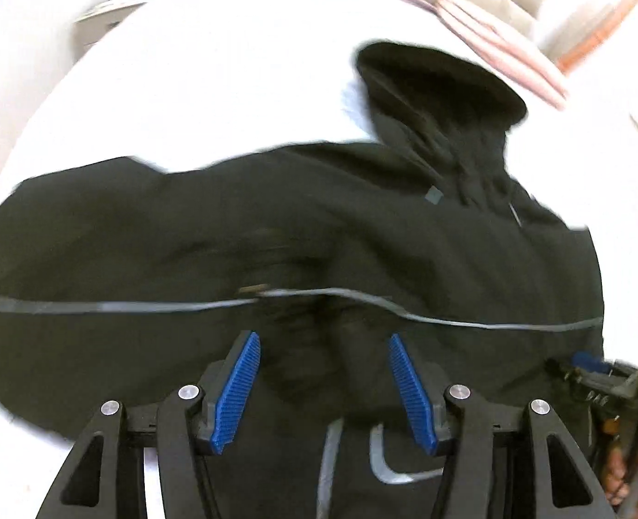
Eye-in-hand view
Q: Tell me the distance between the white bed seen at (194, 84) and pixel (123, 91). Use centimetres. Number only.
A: 9.8
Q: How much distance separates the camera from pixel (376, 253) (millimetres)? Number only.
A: 205
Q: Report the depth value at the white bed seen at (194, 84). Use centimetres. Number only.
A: 27.2
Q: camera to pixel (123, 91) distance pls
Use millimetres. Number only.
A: 248
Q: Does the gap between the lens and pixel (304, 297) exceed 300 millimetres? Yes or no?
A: no
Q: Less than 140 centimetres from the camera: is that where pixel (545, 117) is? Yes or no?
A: yes
